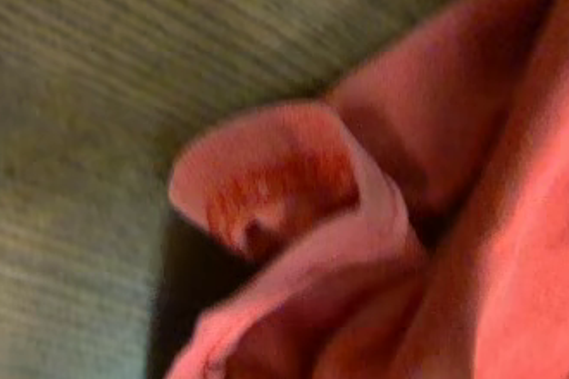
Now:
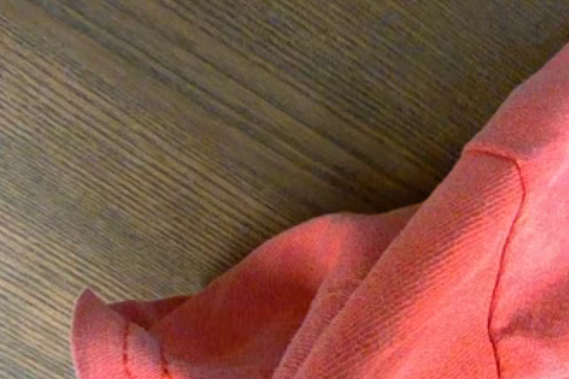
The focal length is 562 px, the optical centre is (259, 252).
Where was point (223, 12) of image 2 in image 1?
out of view
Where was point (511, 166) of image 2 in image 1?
moved
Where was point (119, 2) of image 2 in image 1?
out of view
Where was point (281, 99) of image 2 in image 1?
out of view
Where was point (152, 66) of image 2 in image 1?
out of view
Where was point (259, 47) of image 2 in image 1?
out of view
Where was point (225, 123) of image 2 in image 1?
out of view
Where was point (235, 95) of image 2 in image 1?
out of view
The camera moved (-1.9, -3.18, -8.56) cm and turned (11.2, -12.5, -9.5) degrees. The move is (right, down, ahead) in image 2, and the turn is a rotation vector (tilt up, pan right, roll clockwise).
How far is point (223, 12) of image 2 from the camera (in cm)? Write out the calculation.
Same point in image 1: out of view, so can't triangulate
Depth by eye ~ 16.9 cm
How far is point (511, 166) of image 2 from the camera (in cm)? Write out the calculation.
Same point in image 1: it moved, so can't triangulate
Depth by eye ~ 15.1 cm
